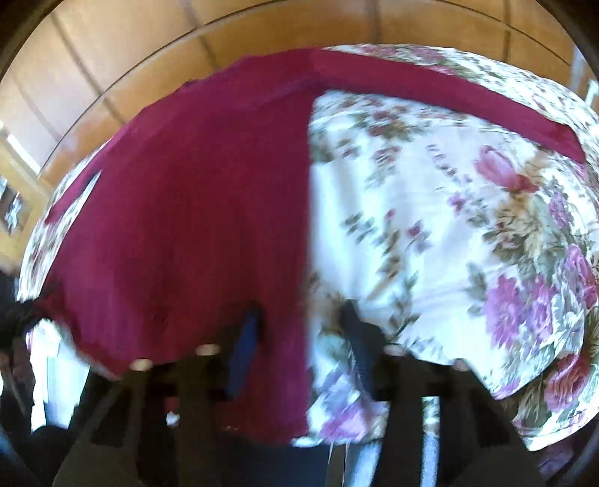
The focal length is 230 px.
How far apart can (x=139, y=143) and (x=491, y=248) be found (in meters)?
0.425

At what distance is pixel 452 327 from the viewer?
10.2cm

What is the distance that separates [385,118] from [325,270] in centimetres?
16.5

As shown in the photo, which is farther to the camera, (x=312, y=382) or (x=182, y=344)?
(x=182, y=344)

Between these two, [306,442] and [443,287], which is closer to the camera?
[306,442]

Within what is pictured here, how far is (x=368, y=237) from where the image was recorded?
0.136m

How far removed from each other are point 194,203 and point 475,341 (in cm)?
22.3

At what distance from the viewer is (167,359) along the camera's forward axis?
0.119 meters

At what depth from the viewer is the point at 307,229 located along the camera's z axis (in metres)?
0.146

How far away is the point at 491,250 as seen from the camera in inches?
4.45

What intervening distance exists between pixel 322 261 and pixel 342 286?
0.019m

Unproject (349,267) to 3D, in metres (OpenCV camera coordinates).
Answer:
(0.028, 0.010, 0.130)

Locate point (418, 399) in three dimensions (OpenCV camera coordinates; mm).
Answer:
(35, 44, 51)

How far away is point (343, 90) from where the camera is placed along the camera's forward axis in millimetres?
223

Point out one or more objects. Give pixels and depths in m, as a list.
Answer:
- bedspread [449, 244]: 0.122 m

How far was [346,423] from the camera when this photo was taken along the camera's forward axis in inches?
3.61

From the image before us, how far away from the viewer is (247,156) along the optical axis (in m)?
0.185

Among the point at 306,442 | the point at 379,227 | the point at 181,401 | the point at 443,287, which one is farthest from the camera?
the point at 379,227
